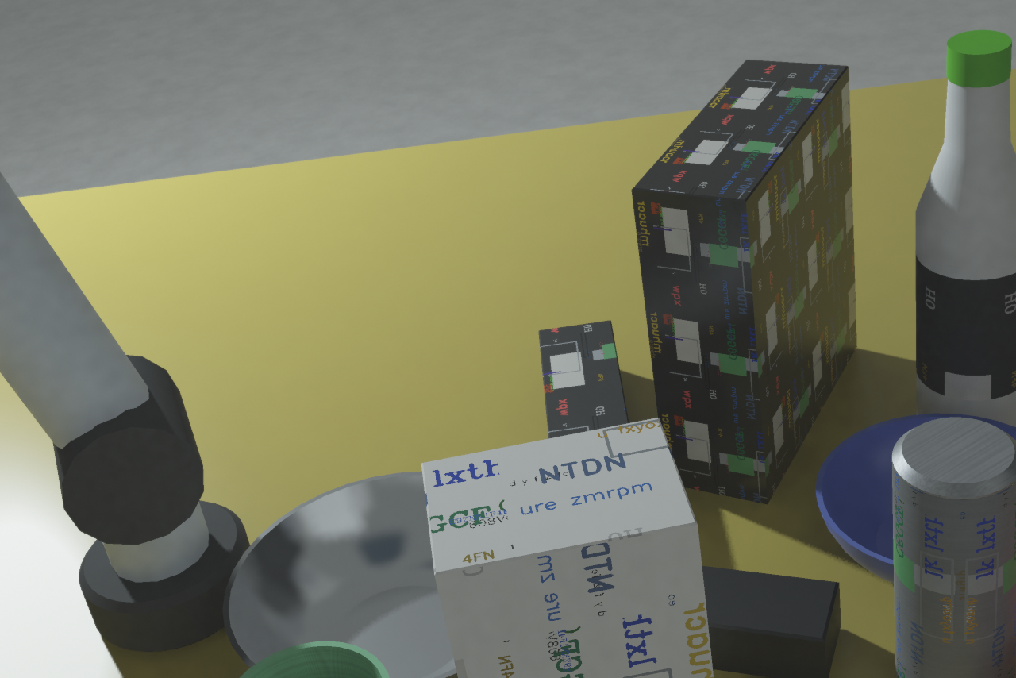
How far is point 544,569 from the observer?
0.566 metres

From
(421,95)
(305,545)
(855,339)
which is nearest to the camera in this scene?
(305,545)

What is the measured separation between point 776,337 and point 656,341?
0.205 ft

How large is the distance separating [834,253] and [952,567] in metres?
0.275

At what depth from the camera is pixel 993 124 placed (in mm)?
737

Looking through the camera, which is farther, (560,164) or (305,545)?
(560,164)

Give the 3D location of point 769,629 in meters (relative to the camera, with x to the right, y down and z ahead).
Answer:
(0.121, 0.134, 0.702)

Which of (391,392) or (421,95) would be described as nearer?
(391,392)

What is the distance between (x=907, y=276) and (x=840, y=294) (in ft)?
0.420

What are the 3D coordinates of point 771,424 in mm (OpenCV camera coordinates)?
(140, 45, 807)

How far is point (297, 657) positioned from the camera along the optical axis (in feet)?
2.181

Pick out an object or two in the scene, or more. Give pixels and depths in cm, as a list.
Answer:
- box (750, 273): 74.4 cm
- block (771, 623): 70.5 cm

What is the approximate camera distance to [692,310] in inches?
30.48

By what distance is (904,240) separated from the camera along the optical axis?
1.034 metres

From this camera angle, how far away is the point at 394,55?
3.554 meters

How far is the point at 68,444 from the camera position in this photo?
74.1 centimetres

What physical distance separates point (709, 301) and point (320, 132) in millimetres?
2559

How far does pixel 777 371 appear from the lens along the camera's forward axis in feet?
2.636
